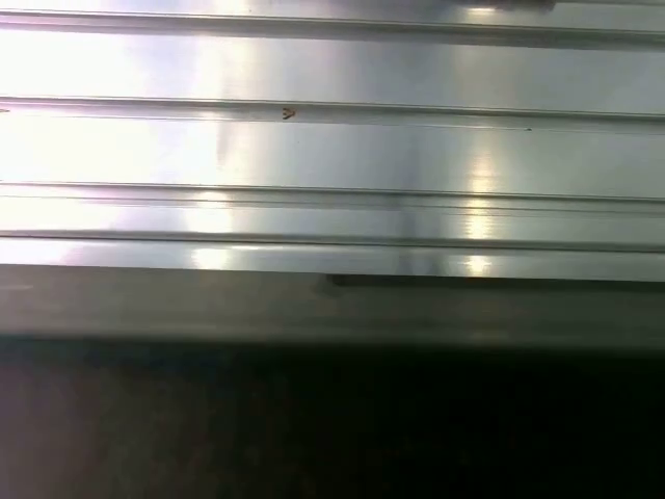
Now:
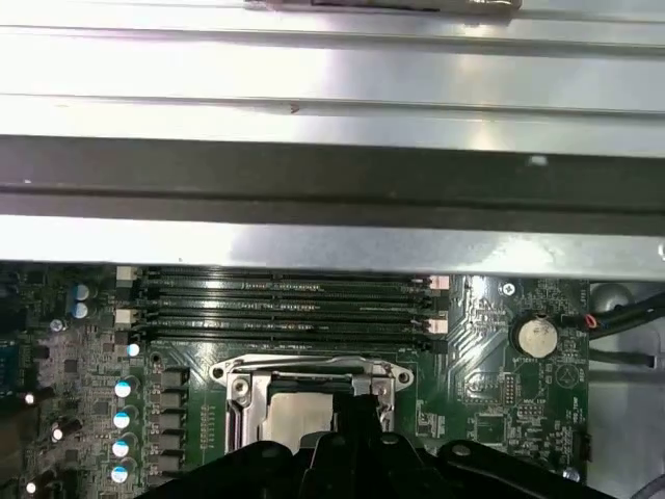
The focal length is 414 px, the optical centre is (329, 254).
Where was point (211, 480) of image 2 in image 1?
on the gripper
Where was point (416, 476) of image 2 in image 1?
on the gripper
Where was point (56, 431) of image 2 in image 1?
out of view
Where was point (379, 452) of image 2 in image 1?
on the gripper
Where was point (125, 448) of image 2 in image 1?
out of view
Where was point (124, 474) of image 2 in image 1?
out of view
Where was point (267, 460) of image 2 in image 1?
on the gripper
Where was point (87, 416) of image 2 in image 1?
out of view
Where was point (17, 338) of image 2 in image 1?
out of view
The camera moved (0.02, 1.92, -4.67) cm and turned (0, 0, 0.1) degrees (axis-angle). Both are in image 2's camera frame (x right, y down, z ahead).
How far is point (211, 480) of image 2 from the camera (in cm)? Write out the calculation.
Match in image 1: it moves with the camera, so can't triangulate
Depth by eye ≈ 9.2 cm
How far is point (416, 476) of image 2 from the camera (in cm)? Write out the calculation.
Match in image 1: it moves with the camera, so can't triangulate
Depth by eye ≈ 9.1 cm
